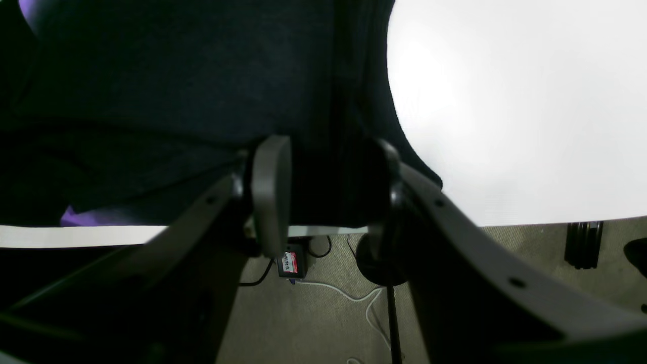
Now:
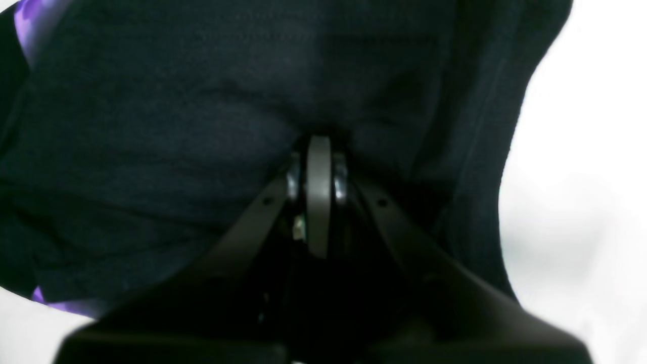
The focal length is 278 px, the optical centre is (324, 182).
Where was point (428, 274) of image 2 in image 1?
on the gripper
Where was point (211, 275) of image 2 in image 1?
on the gripper
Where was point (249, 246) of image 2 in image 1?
on the gripper
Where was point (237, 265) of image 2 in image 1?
on the gripper
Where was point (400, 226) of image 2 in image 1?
on the gripper
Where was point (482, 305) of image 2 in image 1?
on the gripper
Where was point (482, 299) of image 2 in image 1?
on the gripper
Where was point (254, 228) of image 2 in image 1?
on the gripper
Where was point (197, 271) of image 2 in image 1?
on the gripper
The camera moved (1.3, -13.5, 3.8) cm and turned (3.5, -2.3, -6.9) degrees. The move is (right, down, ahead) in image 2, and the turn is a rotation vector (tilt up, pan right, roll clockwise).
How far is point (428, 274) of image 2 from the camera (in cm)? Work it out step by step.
In image 1: it moves with the camera, so can't triangulate
Depth by eye ≈ 6.0 cm
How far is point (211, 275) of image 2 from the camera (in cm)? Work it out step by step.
In image 1: it moves with the camera, so can't triangulate
Depth by eye ≈ 6.0 cm
